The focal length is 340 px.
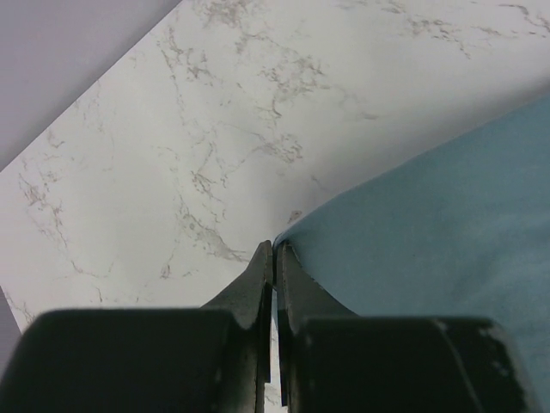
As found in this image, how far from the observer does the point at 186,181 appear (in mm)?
243

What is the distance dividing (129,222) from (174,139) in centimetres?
7.6

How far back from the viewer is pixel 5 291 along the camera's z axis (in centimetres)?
31.4

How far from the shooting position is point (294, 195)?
218 mm

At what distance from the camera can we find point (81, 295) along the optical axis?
0.284 m

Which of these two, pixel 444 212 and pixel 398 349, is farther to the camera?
pixel 444 212

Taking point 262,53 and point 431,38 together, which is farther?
point 262,53

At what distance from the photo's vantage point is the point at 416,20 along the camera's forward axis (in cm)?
18.8

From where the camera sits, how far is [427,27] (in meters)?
0.187

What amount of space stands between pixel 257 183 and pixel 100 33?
0.151 m

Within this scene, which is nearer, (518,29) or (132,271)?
(518,29)

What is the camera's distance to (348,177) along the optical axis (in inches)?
8.13

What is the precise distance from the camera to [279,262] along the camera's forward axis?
0.391ft

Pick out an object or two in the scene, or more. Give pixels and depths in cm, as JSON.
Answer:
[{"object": "cloth", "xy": [430, 224], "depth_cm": 19.9}]

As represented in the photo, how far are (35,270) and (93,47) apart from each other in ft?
0.659

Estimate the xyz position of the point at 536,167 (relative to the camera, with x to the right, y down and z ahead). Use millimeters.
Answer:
(134, -21, 174)

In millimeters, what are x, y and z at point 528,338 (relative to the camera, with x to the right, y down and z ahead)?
(135, 71, 181)
